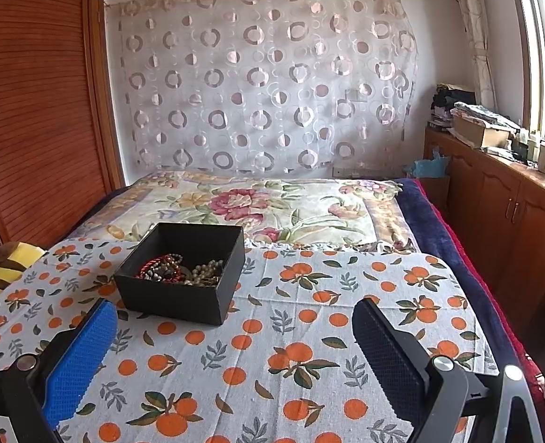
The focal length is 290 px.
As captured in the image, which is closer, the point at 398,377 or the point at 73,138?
the point at 398,377

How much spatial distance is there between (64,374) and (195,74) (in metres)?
2.25

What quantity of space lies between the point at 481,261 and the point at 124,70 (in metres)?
2.82

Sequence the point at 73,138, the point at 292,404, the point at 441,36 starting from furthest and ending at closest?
the point at 441,36, the point at 73,138, the point at 292,404

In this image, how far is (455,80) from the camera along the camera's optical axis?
1.76 meters

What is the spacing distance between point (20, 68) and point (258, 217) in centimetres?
112.1

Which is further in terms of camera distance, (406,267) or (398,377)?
(406,267)

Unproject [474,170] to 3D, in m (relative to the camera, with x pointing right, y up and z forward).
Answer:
(1.200, 0.292, 1.381)

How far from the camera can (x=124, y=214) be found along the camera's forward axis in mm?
1055

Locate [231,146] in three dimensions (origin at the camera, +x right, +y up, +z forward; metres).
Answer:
(-0.306, 0.580, 2.167)

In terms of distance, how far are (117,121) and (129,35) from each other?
0.76m

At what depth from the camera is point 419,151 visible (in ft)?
6.70

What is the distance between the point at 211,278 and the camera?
0.34 metres

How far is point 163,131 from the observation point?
6.999 ft

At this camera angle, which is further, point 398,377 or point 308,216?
point 308,216

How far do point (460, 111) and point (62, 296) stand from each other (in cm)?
200.9

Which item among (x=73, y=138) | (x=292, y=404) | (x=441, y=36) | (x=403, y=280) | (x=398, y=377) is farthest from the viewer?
(x=441, y=36)

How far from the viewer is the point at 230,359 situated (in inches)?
10.22

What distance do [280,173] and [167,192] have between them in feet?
3.63

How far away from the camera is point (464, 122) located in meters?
1.45

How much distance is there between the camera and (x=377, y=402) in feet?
0.69

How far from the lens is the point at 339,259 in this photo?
0.40 meters

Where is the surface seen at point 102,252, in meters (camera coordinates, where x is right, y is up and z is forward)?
(-0.284, -0.053, 0.427)
